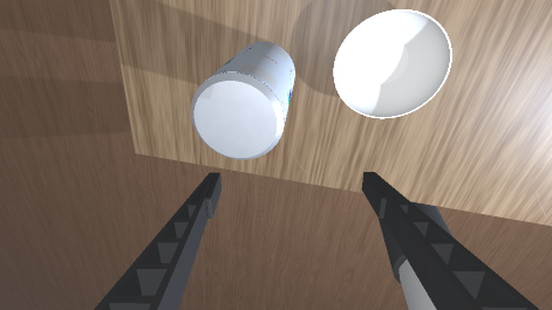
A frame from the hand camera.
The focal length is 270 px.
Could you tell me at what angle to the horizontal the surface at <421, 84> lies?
40°
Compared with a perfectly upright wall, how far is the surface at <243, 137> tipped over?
90°
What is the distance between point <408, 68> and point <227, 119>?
0.187 metres
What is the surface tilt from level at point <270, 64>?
90°
